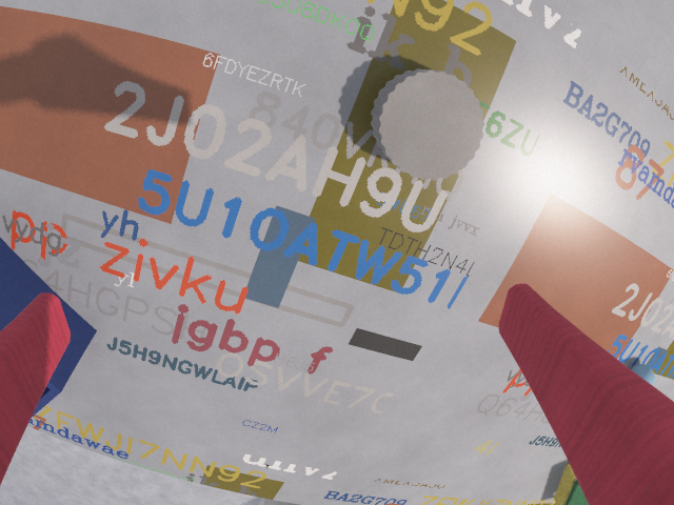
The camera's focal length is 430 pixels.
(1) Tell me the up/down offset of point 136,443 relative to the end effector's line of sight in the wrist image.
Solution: Down 20.1 cm
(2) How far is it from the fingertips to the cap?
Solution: 11.8 cm
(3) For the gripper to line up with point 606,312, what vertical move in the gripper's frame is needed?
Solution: Down 8.7 cm
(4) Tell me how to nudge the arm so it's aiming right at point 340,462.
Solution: Right 4.3 cm; down 21.5 cm
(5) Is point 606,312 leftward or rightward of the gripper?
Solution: Right
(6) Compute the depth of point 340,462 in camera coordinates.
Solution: 28.8 cm
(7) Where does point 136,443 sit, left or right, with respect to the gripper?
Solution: Left
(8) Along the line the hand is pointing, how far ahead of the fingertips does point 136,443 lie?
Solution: 11.4 cm
